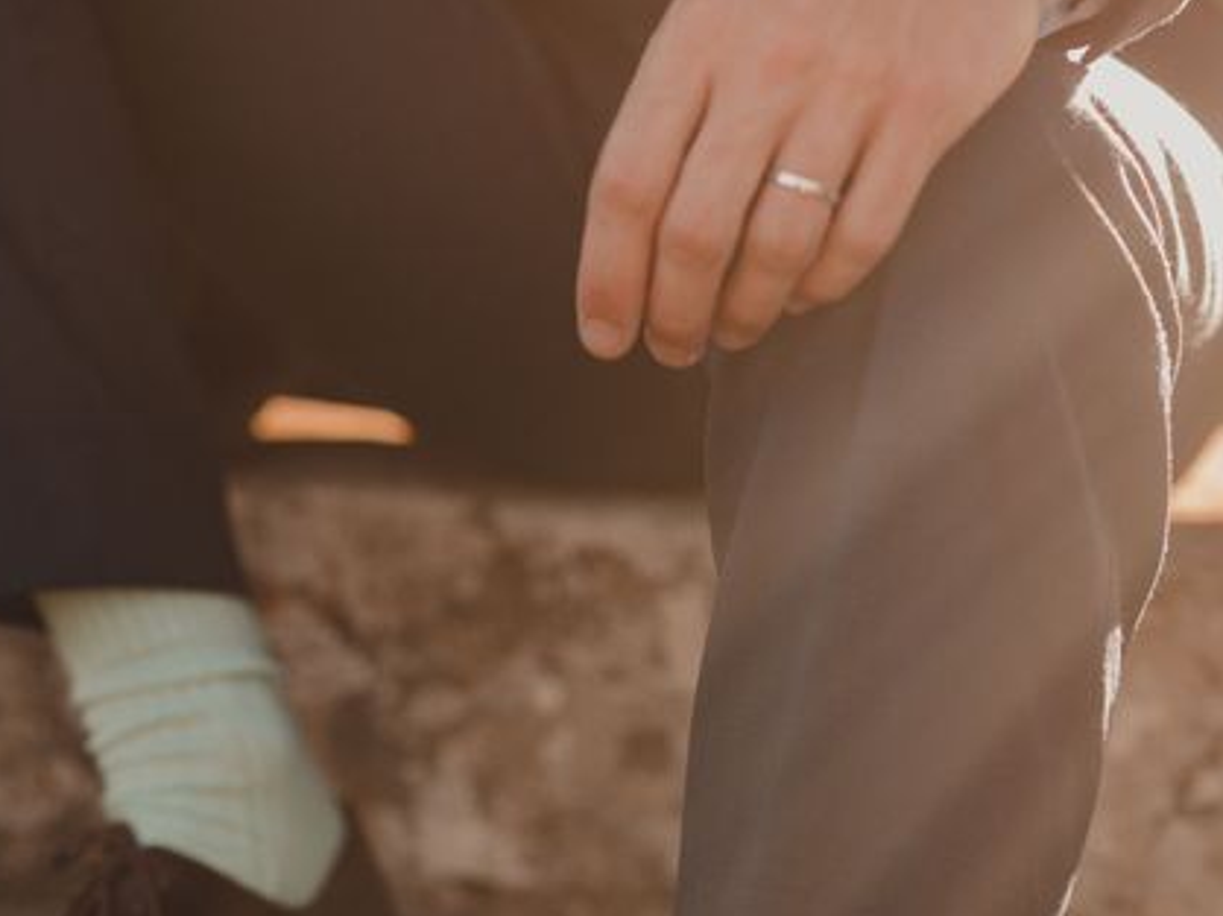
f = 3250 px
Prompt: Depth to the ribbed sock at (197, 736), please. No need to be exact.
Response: about 1.3 m

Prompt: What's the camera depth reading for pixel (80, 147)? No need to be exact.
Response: about 1.2 m

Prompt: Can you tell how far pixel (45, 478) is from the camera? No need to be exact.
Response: about 1.2 m

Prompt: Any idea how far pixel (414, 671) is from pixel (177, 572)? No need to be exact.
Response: about 0.2 m

